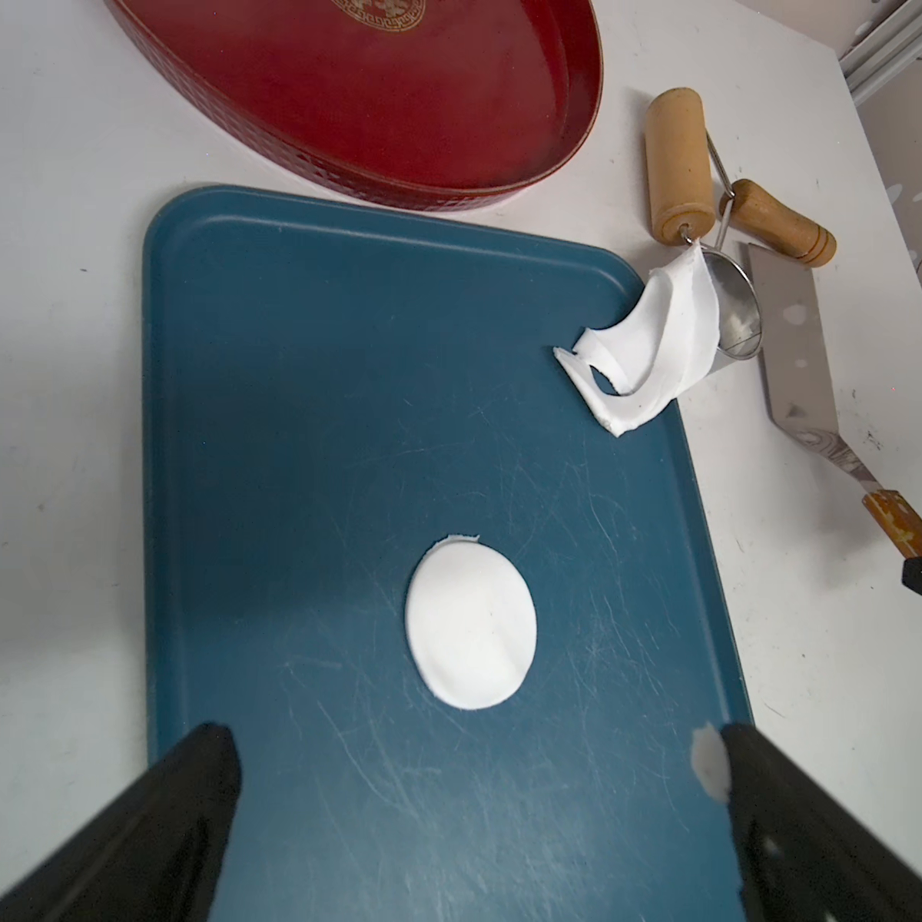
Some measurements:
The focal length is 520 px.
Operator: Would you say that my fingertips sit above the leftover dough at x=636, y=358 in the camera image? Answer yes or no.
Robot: no
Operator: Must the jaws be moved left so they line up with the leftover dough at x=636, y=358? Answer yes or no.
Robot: no
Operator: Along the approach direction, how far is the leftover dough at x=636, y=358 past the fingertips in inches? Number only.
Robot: 9.2
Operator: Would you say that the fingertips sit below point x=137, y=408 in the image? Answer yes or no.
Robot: yes
